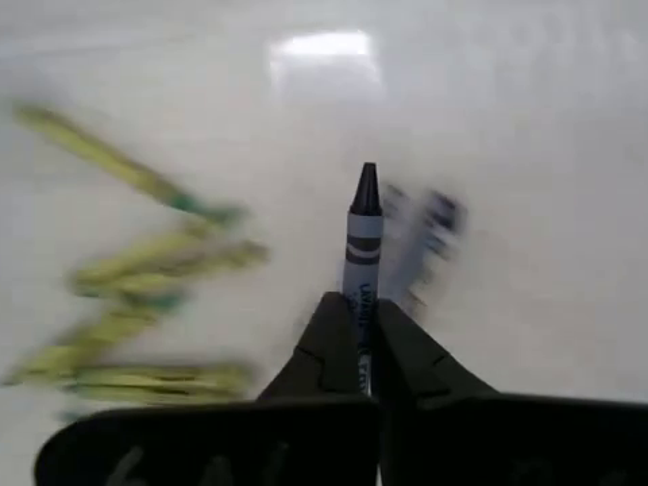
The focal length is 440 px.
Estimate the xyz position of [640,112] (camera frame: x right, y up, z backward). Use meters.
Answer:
(0.121, 0.050, -0.167)

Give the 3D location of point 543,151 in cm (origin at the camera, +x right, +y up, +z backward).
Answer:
(8.7, 3.6, -17.4)

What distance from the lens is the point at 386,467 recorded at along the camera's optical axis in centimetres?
8.0

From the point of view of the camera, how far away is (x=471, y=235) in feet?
0.602

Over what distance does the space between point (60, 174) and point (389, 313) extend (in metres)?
0.182

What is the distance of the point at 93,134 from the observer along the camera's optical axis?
196 millimetres

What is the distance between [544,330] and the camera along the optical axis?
187 mm

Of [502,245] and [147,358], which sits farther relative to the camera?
[147,358]

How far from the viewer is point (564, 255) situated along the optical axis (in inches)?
7.09

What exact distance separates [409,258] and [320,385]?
13.1 centimetres

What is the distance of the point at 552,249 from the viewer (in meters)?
0.180

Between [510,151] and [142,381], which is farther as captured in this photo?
[142,381]

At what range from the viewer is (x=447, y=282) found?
0.188m

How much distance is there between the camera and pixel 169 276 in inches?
7.80

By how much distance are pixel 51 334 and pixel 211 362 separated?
0.085 m

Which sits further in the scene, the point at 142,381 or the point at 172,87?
the point at 142,381
